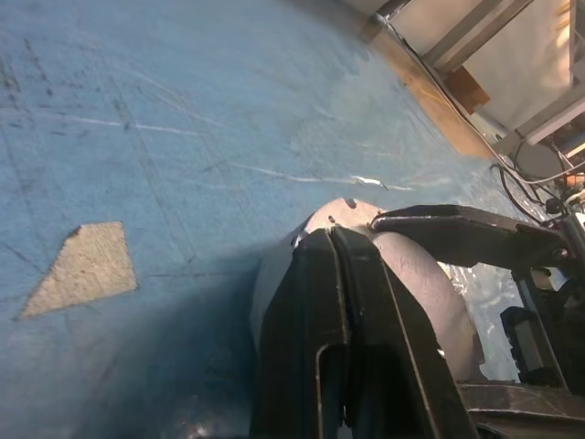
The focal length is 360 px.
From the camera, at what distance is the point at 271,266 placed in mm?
119

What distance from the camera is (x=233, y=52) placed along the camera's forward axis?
248 millimetres

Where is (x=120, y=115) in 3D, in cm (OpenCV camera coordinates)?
(-7.0, -4.3, 14.5)

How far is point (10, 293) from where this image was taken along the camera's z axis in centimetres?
8.7

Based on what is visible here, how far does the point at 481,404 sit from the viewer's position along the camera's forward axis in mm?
86

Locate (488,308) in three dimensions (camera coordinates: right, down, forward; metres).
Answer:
(0.157, 0.070, 0.284)

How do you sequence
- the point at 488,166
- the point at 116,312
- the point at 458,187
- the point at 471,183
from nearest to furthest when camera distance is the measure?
the point at 116,312
the point at 458,187
the point at 471,183
the point at 488,166

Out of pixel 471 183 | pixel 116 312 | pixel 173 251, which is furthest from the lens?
pixel 471 183

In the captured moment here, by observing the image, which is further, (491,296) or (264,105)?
(491,296)

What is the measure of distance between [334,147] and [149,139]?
0.497 feet

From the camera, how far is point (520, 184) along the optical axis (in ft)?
2.675

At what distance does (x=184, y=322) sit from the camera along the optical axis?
111 millimetres

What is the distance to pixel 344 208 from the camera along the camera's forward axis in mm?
137

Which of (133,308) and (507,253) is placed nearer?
(133,308)

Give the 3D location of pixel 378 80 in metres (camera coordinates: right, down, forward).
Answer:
(0.123, -0.200, 0.508)

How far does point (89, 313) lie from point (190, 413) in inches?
1.53

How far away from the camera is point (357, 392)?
6.5cm

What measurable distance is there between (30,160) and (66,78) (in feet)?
0.154

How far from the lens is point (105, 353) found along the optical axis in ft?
0.303

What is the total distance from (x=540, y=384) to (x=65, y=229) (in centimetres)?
16.7

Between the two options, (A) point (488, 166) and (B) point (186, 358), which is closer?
(B) point (186, 358)

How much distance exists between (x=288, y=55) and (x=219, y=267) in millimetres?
253

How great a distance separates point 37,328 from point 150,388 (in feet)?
0.104
